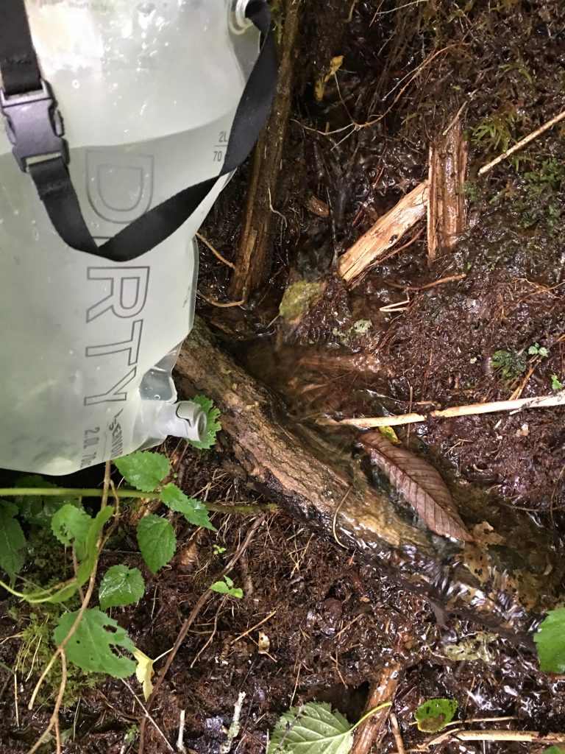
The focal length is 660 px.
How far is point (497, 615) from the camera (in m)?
0.406
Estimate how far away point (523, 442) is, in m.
0.446
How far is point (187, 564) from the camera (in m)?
0.459
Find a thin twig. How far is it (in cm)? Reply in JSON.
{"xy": [84, 601], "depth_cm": 36.2}
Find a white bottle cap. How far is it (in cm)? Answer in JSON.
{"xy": [182, 420], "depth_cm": 37.1}
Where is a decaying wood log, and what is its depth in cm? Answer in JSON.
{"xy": [446, 191], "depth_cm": 45.4}
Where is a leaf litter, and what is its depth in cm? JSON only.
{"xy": [417, 484], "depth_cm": 43.1}
